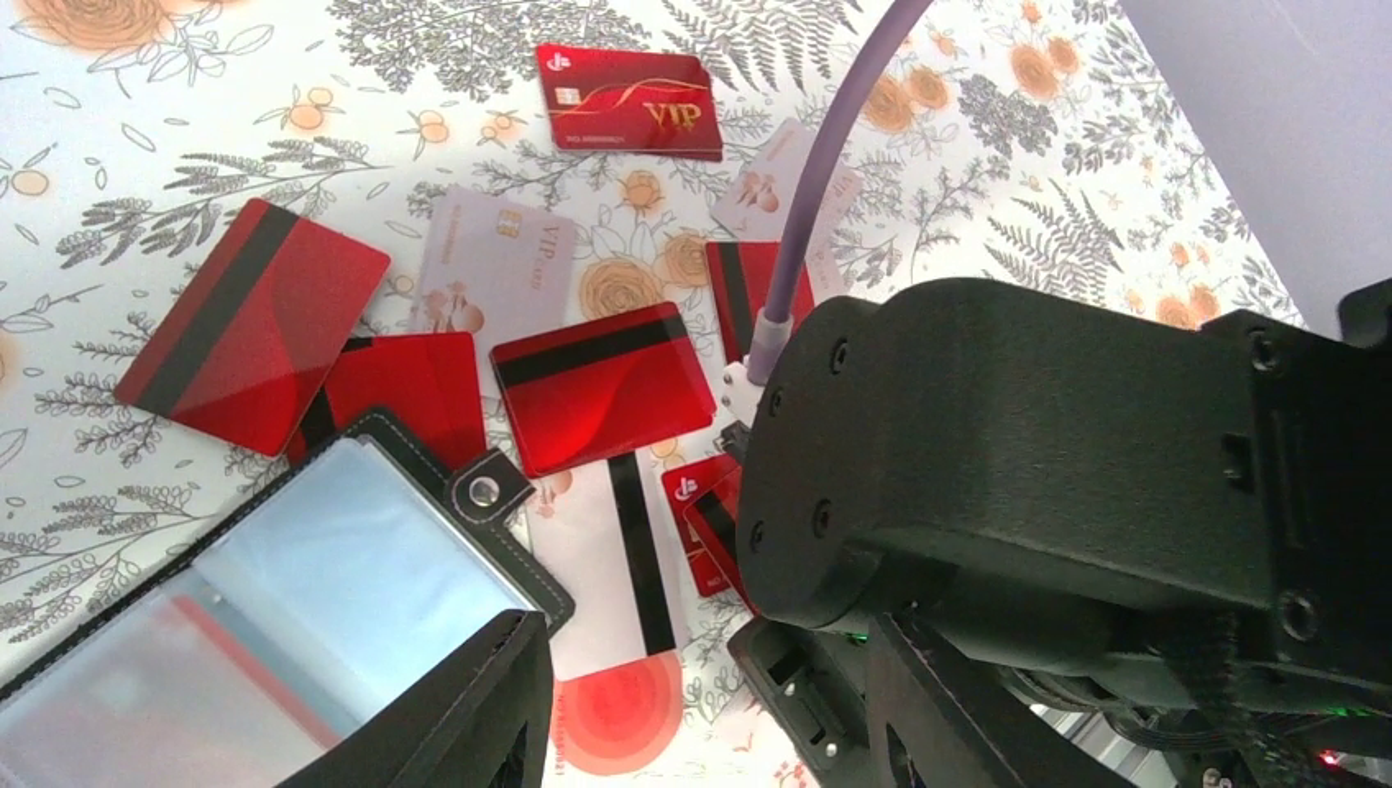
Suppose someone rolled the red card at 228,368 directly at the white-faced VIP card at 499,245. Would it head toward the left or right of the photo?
right

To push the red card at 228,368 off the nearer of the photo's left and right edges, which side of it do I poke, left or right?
right

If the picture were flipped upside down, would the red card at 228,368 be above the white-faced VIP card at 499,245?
yes

